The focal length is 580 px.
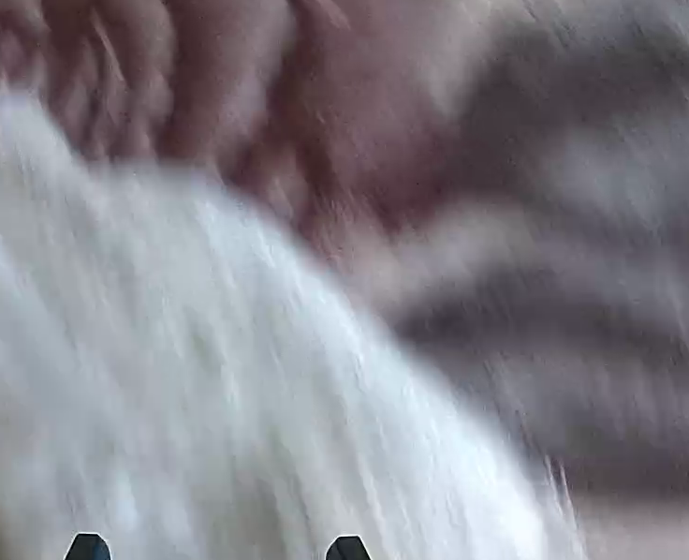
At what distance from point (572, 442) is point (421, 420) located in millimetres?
52

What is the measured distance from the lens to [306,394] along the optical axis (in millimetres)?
188

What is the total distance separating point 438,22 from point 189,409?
0.18 meters

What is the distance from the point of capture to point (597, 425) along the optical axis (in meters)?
0.17

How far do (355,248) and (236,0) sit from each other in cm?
13.6

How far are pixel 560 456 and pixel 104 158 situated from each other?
9.15 inches

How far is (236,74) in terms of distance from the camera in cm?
23.8

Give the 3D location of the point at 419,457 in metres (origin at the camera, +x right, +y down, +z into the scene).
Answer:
(0.025, 0.055, 0.177)

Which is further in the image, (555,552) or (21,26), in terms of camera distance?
(21,26)

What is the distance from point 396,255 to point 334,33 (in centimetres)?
9.8

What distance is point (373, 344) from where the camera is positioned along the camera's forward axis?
0.637ft

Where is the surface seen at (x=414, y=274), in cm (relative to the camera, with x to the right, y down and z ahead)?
(2.4, -0.2, 20.0)

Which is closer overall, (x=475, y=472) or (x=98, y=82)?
(x=475, y=472)

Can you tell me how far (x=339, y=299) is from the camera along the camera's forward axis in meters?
0.20

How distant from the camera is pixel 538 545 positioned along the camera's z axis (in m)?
0.17

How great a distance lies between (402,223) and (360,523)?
103 mm

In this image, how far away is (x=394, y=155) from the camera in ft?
0.69

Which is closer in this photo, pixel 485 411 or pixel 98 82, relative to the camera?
pixel 485 411

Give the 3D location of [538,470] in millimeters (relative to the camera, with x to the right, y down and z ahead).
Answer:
(66, 58, 175)

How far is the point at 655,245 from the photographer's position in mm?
173

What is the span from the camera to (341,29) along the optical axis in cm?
22.4
